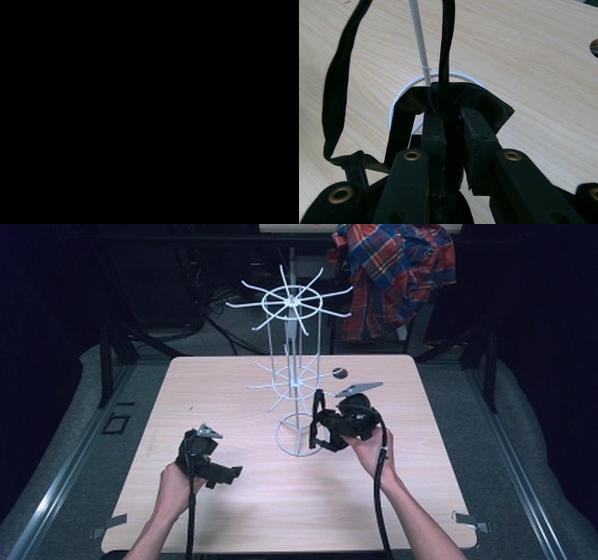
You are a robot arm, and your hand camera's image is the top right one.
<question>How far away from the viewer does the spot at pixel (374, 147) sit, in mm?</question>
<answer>240 millimeters</answer>
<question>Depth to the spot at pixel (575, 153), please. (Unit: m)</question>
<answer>0.231 meters</answer>
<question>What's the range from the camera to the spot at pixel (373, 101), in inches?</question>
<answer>10.7 inches</answer>
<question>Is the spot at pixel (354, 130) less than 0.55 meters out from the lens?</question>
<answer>yep</answer>
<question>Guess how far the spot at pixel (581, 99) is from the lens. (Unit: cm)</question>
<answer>26.3 centimeters</answer>
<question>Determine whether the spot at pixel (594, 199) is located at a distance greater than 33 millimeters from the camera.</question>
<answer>yep</answer>
